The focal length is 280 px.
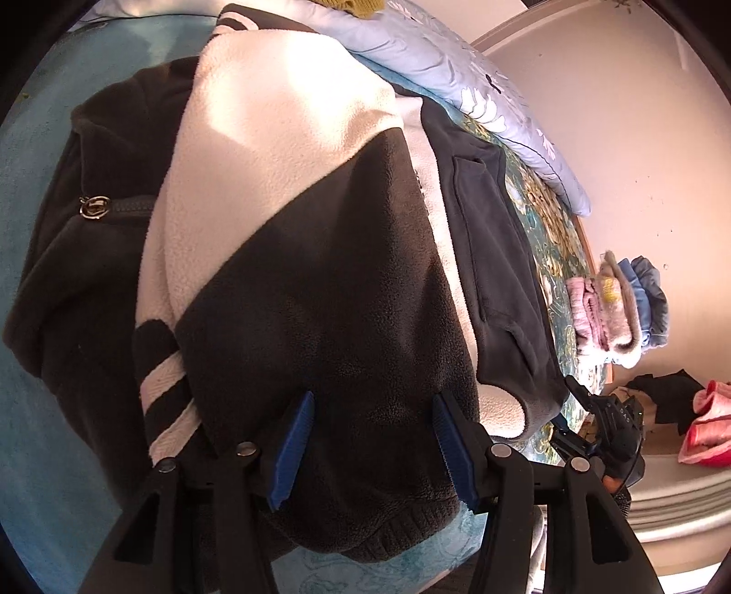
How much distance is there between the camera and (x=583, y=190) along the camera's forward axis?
746 mm

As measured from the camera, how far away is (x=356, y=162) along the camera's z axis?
0.146 meters

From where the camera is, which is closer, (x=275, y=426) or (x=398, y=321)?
(x=275, y=426)

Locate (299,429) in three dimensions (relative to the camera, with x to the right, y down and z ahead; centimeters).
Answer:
(-2.4, 3.9, 9.3)

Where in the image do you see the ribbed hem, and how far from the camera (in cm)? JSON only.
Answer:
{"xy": [402, 526], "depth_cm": 10.3}

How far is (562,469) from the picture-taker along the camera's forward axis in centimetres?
6.4

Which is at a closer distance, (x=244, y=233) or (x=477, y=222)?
(x=244, y=233)

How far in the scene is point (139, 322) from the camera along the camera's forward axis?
0.092 m

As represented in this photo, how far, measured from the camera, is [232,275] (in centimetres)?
10.7

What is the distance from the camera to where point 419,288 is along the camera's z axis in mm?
132

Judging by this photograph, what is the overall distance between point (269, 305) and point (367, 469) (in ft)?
0.269

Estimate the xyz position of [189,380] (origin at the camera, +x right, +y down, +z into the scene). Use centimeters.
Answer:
(-7.1, 2.4, 9.4)

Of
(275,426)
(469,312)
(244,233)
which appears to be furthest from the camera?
(469,312)

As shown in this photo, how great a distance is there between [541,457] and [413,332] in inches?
13.85

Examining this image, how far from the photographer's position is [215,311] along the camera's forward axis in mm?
101

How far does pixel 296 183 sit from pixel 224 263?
0.179 feet

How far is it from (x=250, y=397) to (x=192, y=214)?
0.081 metres

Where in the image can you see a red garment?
(708, 425)

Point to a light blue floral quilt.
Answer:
(457, 69)

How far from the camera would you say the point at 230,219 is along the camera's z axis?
10.8 cm
